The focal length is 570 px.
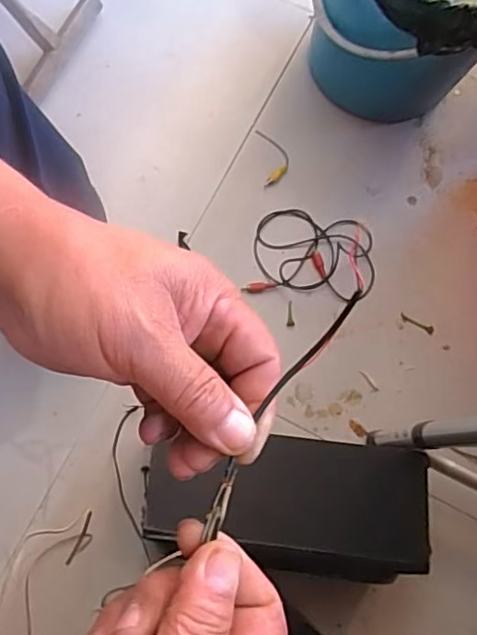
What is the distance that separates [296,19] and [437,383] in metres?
0.550

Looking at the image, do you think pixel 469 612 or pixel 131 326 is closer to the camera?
pixel 131 326

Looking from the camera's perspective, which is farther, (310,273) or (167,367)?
(310,273)

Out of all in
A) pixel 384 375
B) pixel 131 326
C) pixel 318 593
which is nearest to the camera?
pixel 131 326

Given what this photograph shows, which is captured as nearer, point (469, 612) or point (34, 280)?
point (34, 280)

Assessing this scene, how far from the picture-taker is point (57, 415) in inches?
27.35

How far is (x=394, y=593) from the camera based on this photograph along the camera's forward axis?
698 mm

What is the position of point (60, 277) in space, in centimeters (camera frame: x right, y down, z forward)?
(-6.8, -1.5, 20.8)

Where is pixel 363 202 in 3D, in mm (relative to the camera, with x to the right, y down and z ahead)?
(165, -159, 812)

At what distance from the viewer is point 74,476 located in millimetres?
678

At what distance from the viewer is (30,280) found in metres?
0.210

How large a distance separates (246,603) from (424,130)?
0.769m

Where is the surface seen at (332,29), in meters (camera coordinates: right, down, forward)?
(0.114, -0.362, 0.730)

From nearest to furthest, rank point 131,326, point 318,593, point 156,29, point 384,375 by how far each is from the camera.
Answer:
point 131,326 < point 318,593 < point 384,375 < point 156,29

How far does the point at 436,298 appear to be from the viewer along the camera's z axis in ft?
2.598

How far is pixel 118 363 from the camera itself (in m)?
0.211

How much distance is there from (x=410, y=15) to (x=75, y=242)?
0.554m

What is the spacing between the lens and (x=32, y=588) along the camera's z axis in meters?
0.628

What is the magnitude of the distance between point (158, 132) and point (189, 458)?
26.22 inches

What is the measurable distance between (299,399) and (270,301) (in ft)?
0.438

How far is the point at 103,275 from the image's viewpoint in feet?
0.687

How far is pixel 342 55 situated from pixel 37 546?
70.0 centimetres

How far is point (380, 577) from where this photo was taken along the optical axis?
1.935 ft
